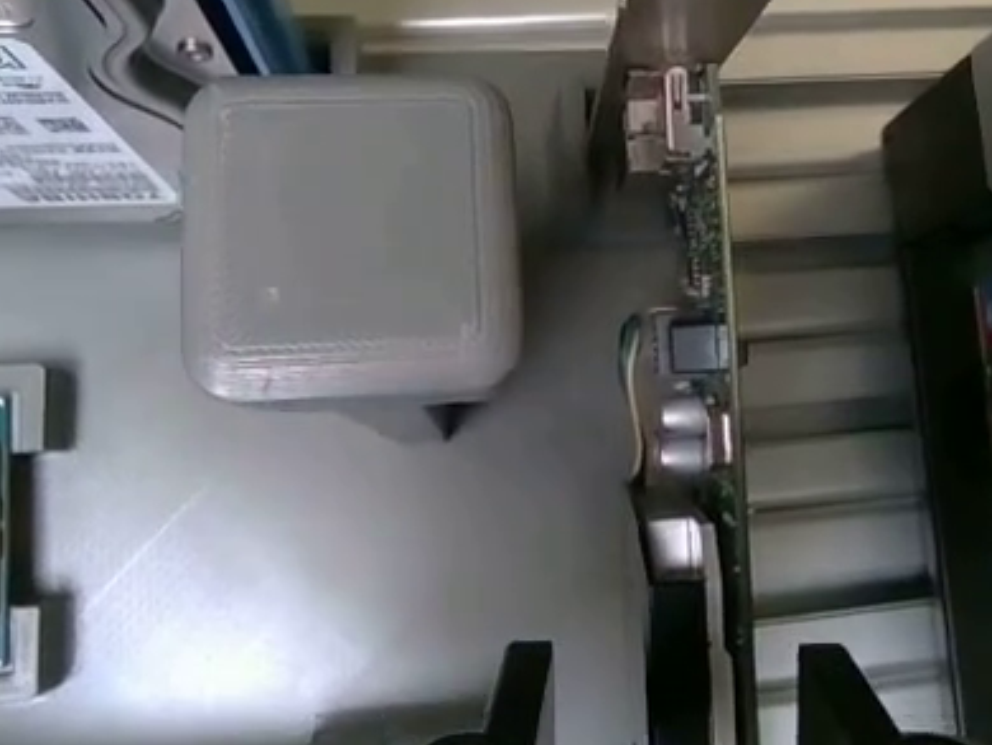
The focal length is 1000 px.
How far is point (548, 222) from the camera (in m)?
0.23
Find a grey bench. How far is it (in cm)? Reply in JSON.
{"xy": [303, 644], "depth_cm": 20.8}
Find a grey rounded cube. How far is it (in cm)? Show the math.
Location: (352, 240)
Opposite edges: (184, 240), (517, 240)
Size in the image = 517 - 184 = 333 px
Real size: about 2.8 cm
Depth = focal length * real size / size in the image = 1000 * 2.8 / 333 = 8.4 cm
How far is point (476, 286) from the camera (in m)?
0.08
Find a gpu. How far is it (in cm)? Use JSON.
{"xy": [698, 367], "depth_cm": 14.9}
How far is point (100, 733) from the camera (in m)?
0.20
